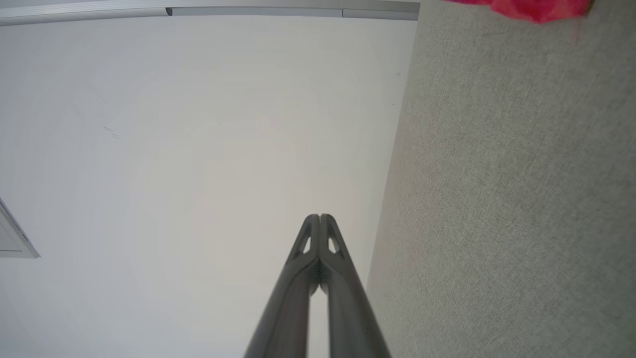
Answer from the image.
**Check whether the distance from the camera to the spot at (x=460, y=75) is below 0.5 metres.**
yep

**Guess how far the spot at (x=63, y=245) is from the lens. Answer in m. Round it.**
Its depth is about 0.61 metres.

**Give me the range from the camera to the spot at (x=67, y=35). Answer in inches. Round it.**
19 inches from the camera.

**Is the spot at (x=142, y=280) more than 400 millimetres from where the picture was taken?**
yep

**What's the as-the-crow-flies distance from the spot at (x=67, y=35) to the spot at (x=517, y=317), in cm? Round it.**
~83 centimetres

